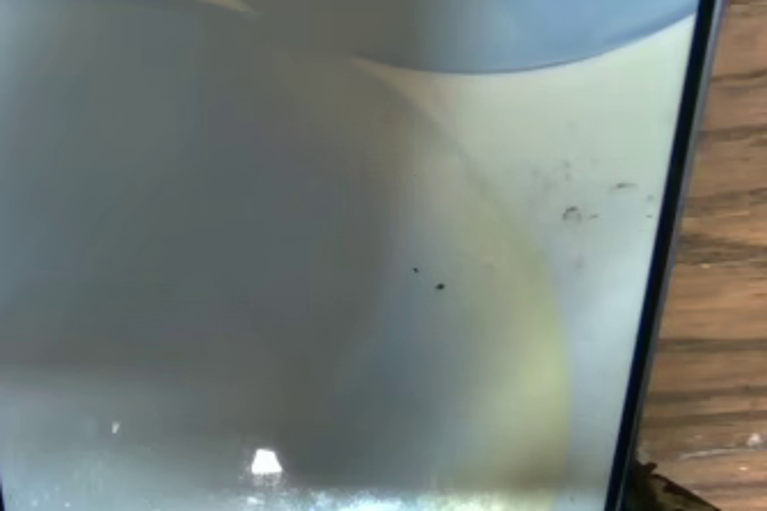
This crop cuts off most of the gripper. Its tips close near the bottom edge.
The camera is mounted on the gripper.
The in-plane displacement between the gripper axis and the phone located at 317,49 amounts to 2 mm right and 58 mm up.
